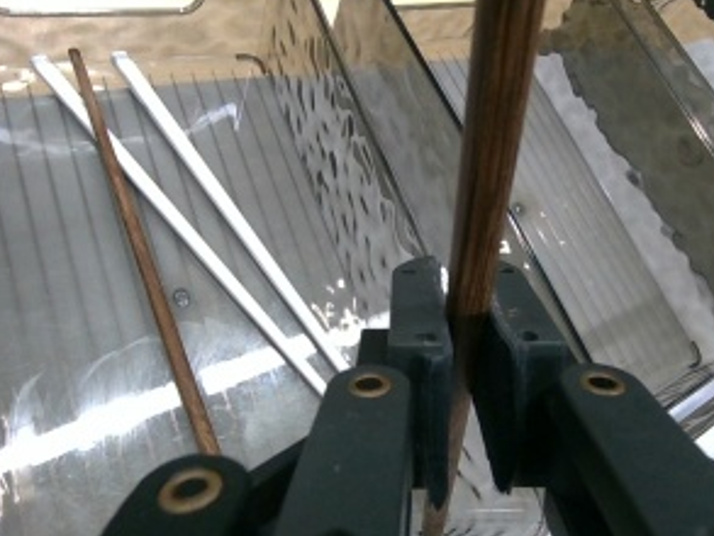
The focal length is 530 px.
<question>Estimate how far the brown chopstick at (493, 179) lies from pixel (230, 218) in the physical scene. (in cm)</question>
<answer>19.1 centimeters</answer>
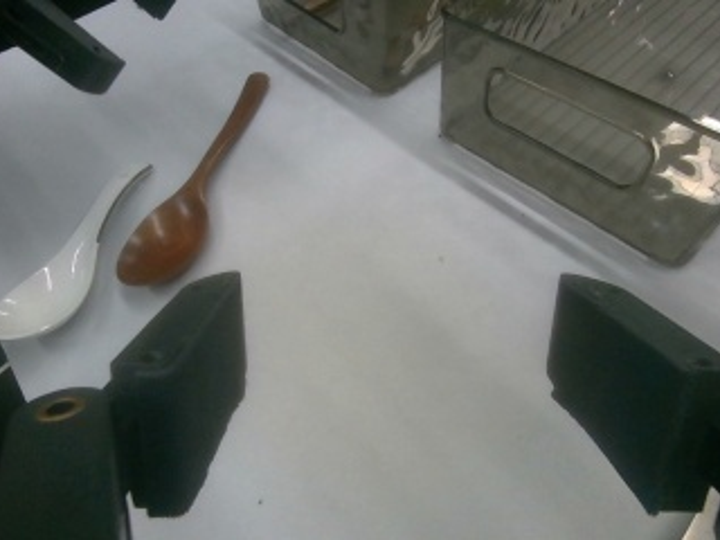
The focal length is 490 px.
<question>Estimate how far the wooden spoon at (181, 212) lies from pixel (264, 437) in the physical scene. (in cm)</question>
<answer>13.0 centimeters</answer>
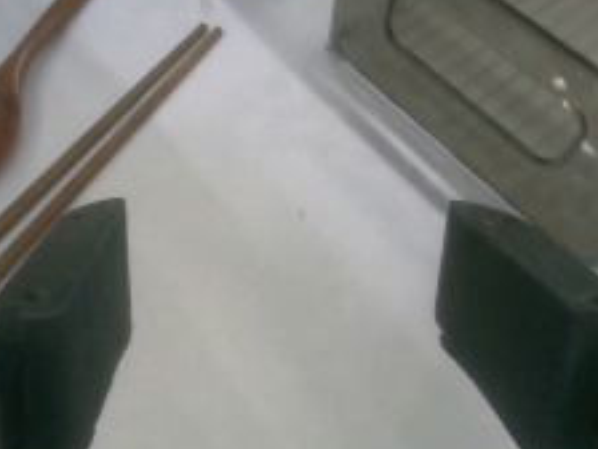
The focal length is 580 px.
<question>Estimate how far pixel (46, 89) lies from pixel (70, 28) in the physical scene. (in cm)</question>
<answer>3.9 centimeters</answer>
